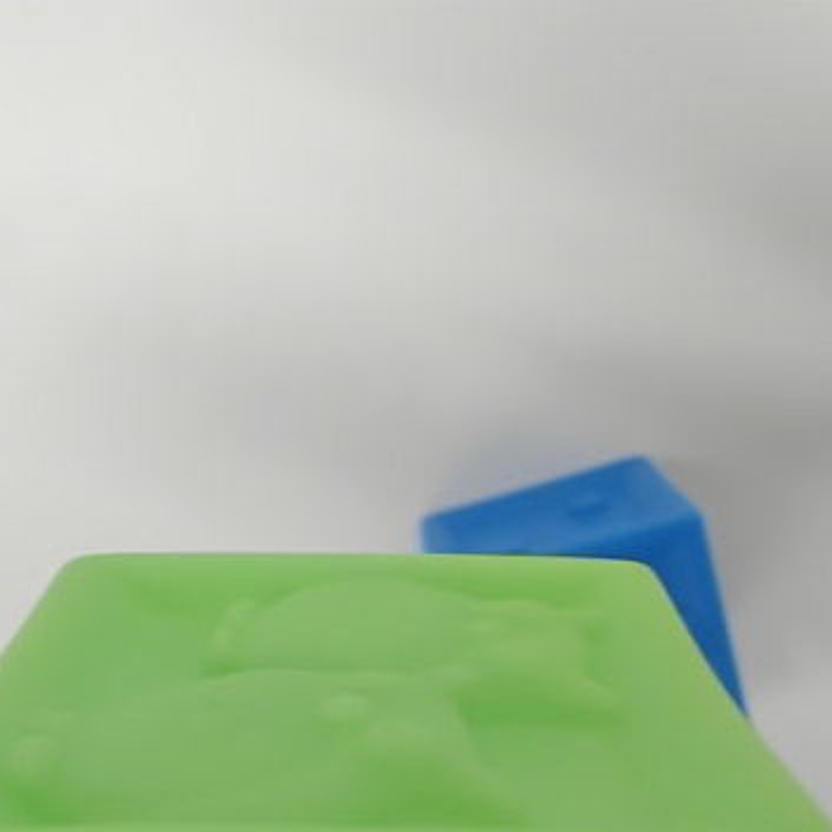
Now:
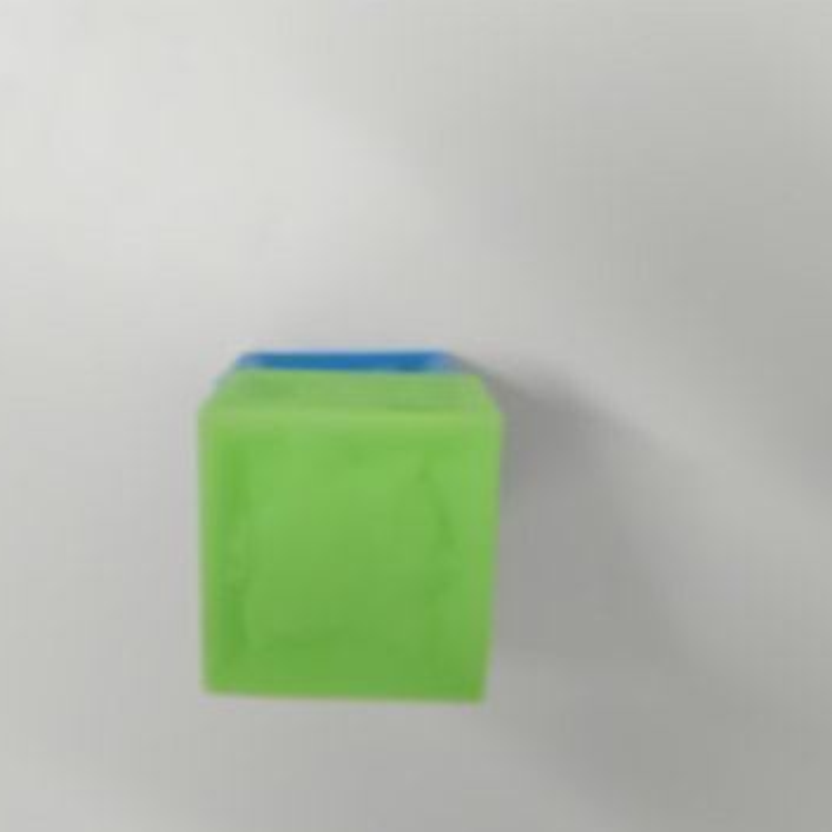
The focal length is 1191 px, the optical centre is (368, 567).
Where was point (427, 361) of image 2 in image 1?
[628, 469]
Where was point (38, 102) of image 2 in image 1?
[146, 326]
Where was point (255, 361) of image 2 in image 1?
[442, 527]
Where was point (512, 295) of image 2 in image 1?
[700, 375]
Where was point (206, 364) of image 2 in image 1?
[386, 540]
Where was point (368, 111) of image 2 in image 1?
[494, 230]
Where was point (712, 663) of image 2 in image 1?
out of view
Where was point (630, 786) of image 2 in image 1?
out of view
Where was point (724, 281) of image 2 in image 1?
out of view
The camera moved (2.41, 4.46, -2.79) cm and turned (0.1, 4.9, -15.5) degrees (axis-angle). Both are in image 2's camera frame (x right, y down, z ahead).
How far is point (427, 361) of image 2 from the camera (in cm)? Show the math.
Same point in image 1: (628, 469)
Lens distortion: small
Without the rotation = (628, 469) rotated by (-0.1, -4.9, 15.5) degrees = (540, 531)
Parallax in y = 531 - 361 = 170 px
Pixels from centre = 531 - 567 = -36 px
Depth = (focal length * move down - pixels from centre * move ahead) / parallax = (1191 * 4.46 - (-36) * (-2.79)) / 170 = (5311.86 - 100.44) / 170 = 5211.42 / 170 = 30.7 cm
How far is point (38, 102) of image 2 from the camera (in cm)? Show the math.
Same point in image 1: (146, 326)
Lens distortion: small
Without the rotation = (146, 326) rotated by (-0.1, -4.9, 15.5) degrees = (114, 259)
Parallax in y = 259 - 102 = 157 px
Pixels from centre = 259 - 567 = -308 px
Depth = (focal length * move down - pixels from centre * move ahead) / parallax = (1191 * 4.46 - (-308) * (-2.79)) / 157 = (5311.86 - 859.32) / 157 = 4452.54 / 157 = 28.4 cm
